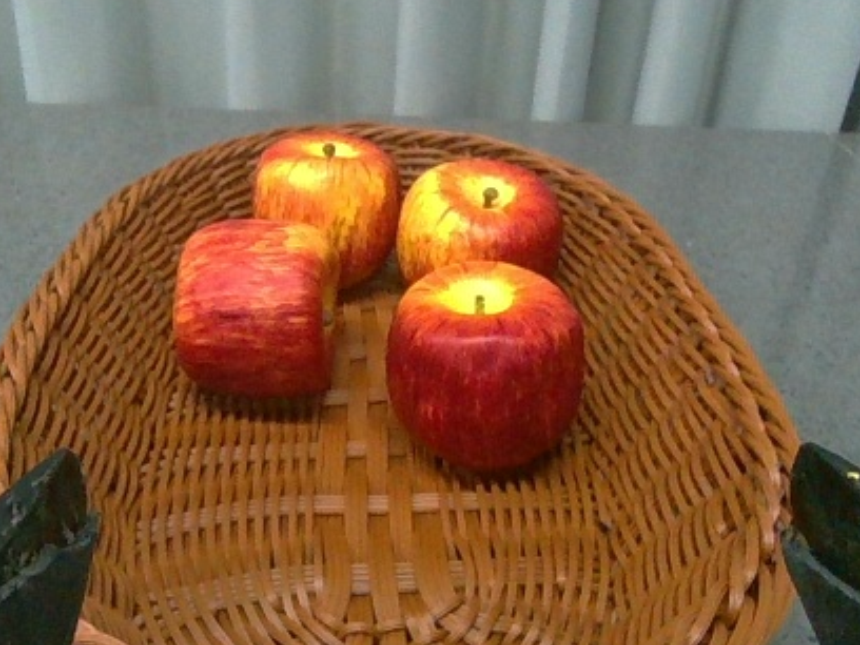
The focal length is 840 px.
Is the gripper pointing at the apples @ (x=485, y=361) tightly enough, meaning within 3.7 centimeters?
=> No.
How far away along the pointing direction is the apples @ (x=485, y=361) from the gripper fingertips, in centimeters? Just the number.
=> 13.5
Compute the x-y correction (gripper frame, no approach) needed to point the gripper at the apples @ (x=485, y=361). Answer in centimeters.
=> 3.4 right, 8.2 down
